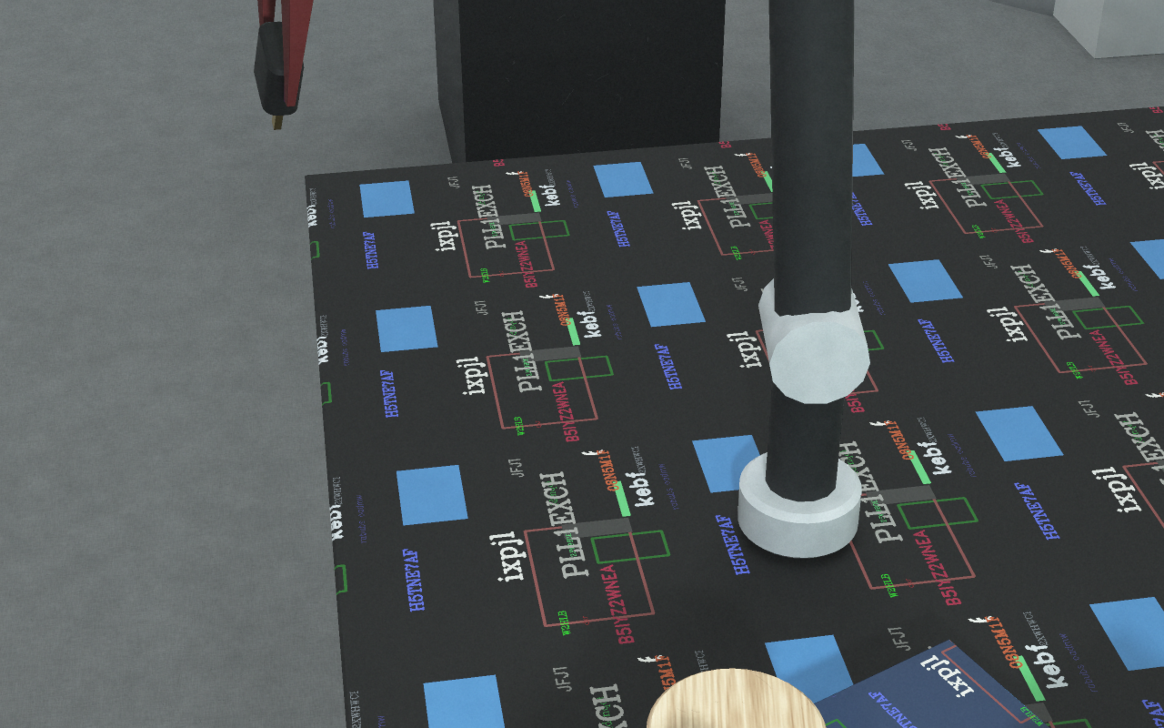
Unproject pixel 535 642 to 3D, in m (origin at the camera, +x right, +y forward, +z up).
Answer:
(-0.027, 1.039, -0.161)

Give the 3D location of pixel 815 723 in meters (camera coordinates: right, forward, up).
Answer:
(0.101, 0.777, -0.156)

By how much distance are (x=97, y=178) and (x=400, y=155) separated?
582mm

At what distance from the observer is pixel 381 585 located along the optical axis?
1080mm

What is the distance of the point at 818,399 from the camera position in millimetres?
1035

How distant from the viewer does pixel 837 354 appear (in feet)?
3.337

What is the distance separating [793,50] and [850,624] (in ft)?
1.124

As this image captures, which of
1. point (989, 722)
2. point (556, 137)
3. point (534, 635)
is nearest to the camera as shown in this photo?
point (989, 722)

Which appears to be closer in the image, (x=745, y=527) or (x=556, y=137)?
(x=745, y=527)

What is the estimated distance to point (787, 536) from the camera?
1086 mm

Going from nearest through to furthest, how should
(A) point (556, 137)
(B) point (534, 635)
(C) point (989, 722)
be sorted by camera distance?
1. (C) point (989, 722)
2. (B) point (534, 635)
3. (A) point (556, 137)

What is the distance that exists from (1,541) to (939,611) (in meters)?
1.813

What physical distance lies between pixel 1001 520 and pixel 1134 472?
108 mm

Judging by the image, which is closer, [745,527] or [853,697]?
[853,697]

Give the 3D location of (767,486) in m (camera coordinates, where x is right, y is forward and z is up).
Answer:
(0.115, 1.102, -0.075)

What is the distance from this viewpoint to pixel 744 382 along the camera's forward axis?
125.5cm

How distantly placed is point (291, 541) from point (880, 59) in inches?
75.87

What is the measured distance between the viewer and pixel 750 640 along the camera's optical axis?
40.92 inches

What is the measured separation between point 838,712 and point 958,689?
2.56 inches

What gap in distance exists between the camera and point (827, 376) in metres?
1.026

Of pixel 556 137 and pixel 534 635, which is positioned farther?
pixel 556 137

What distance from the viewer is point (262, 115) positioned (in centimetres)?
365.7

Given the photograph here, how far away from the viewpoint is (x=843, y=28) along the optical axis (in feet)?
3.019
